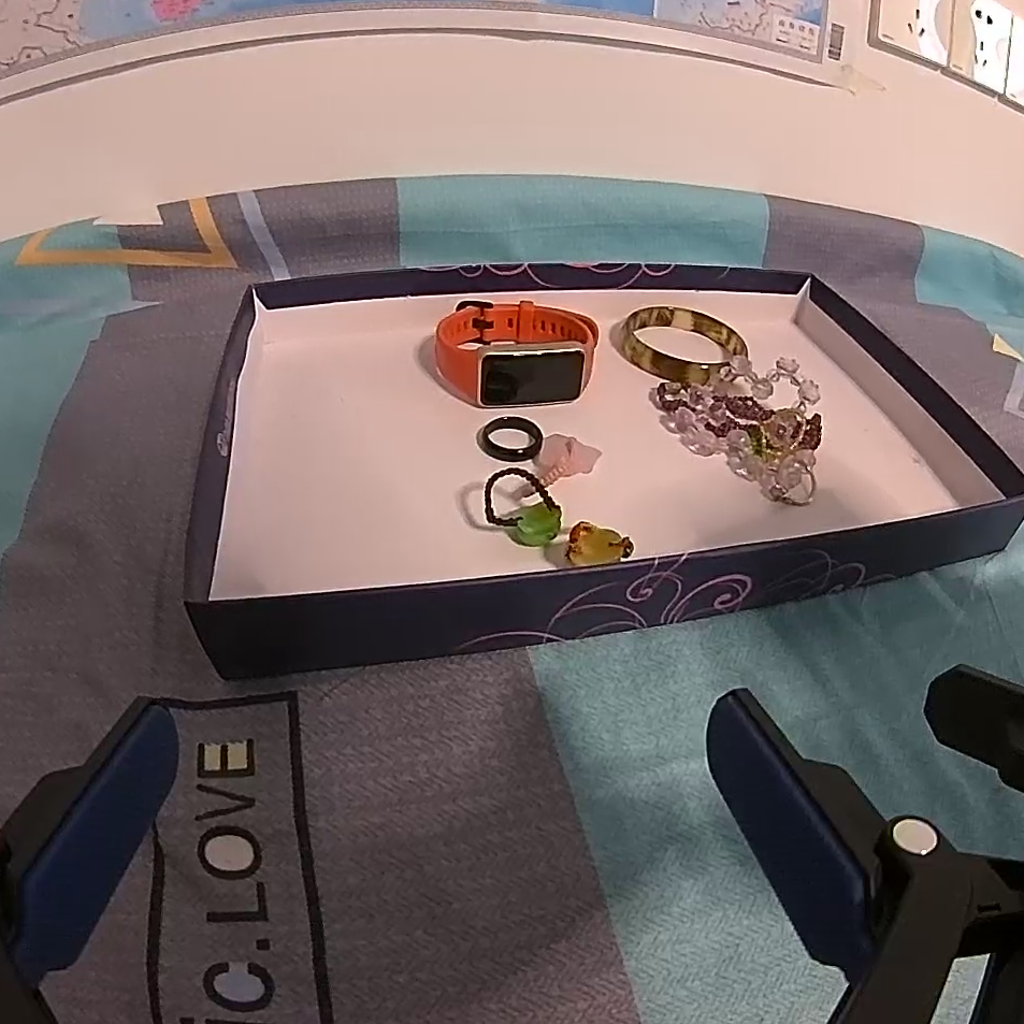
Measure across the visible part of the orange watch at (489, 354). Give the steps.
Physical size ~ 6.4 cm
Edges: (432, 354), (594, 354)
Size in pixels = 594 - 432 = 162 px
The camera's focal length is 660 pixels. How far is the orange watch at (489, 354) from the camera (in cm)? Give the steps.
Depth = focal length * physical size / size in pixels = 660 * 6.4 / 162 = 26.1 cm
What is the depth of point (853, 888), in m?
0.054
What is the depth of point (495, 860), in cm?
13.6
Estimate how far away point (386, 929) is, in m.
0.123
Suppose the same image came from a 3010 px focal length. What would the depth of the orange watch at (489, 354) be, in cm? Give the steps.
Depth = focal length * physical size / size in pixels = 3010 * 6.4 / 162 = 118.9 cm
